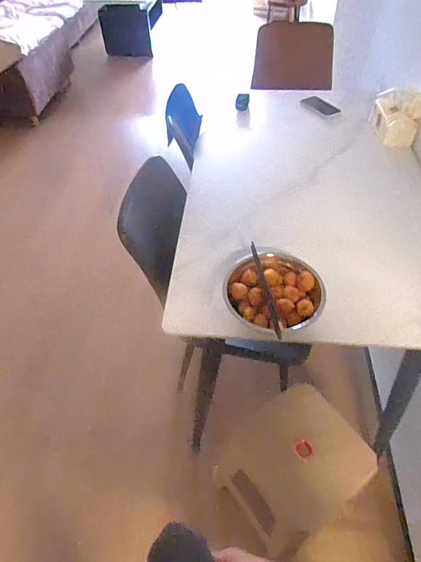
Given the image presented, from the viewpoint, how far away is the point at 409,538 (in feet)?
3.524

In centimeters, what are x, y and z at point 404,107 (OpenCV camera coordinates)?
(59.8, -53.4, 112.6)

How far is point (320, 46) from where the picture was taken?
1.578 meters

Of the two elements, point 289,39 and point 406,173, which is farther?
point 289,39

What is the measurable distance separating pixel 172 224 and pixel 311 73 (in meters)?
1.188

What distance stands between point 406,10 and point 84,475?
205.7cm

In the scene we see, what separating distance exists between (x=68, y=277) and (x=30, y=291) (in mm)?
213

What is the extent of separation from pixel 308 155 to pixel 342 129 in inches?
5.82

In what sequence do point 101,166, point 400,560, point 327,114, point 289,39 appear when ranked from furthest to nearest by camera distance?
point 101,166
point 289,39
point 327,114
point 400,560

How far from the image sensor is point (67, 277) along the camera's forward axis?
6.666 feet

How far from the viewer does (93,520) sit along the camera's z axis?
1.292 meters

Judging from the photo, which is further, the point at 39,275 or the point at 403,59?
the point at 39,275

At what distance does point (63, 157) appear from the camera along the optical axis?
259.3 centimetres

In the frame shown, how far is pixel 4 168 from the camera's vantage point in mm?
2516

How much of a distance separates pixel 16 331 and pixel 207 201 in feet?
4.153

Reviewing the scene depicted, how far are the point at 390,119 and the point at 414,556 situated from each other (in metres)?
1.294

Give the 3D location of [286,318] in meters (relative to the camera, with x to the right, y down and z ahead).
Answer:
(0.155, 0.077, 0.745)

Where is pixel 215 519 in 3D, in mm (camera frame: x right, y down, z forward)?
(16, 778, 1192)

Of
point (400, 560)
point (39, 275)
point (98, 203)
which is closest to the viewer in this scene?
point (400, 560)

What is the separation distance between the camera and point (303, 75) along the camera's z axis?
1660 mm

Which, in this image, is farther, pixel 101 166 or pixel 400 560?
pixel 101 166

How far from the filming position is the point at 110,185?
2391 millimetres

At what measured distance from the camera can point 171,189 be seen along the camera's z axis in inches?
40.57
